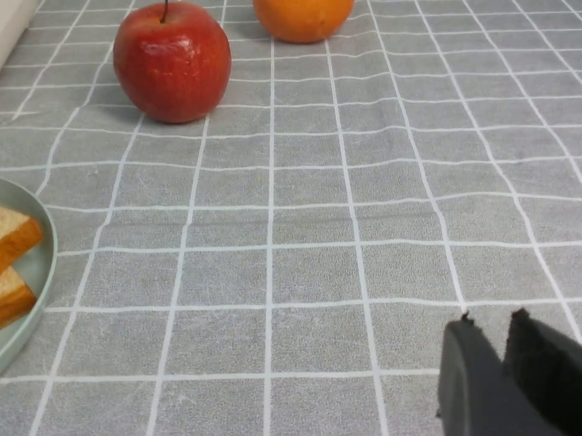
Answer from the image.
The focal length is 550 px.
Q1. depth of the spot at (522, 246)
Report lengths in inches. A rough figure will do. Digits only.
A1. 12

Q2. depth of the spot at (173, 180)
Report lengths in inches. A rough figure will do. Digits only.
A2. 14

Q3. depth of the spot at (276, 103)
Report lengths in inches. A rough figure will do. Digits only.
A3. 17

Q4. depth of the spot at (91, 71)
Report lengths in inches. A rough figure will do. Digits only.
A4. 18

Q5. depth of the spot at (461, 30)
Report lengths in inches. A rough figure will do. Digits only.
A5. 20

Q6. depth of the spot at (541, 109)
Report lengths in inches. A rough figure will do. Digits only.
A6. 16

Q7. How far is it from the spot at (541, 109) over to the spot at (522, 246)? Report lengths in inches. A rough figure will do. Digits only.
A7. 6

